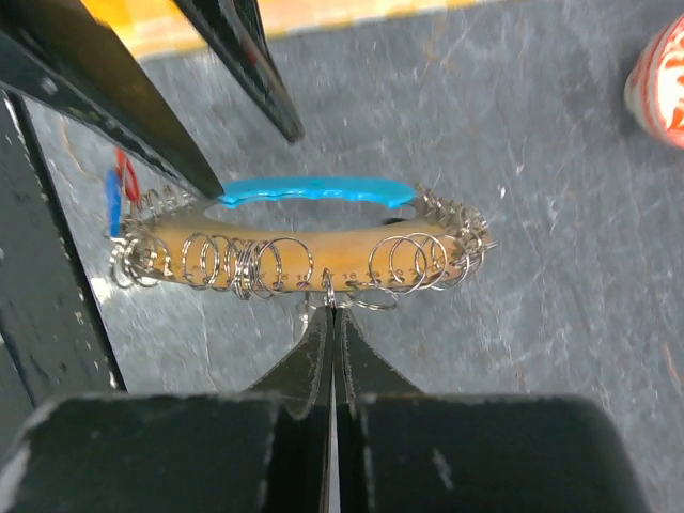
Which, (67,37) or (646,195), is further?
(646,195)

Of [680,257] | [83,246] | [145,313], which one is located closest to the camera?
[83,246]

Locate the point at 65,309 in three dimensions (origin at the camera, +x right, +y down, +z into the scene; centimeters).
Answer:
(-20.7, 3.9, 31.2)

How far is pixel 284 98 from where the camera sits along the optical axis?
114 millimetres

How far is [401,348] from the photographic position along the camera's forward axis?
1.257 ft

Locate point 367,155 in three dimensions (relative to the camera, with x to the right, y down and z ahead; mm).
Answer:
(22, -82, 339)

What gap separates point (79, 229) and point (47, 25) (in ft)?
0.818

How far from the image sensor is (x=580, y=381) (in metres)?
0.440

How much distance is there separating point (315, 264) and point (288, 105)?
0.064 metres

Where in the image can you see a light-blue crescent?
[310,190]

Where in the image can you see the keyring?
[310,254]

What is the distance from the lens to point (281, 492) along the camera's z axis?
42mm

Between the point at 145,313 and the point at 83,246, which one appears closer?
the point at 83,246

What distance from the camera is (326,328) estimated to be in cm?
12.1

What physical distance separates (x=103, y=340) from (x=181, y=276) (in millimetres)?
213

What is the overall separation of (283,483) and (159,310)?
0.316 meters

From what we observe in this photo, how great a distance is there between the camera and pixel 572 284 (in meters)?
0.411

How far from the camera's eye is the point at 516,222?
0.382 meters

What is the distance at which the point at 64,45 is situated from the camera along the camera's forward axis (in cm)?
9.3
